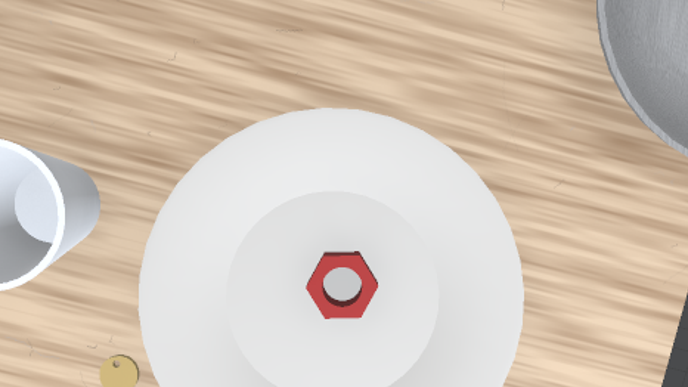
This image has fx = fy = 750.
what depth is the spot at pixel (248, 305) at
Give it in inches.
15.7 inches
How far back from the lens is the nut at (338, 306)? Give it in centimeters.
38.1 centimeters
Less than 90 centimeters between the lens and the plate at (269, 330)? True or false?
true
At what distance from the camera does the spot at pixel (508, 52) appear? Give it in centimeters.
39.5 centimeters
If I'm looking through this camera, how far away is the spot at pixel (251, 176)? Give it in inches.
15.3 inches
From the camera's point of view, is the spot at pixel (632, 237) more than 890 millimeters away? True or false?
false
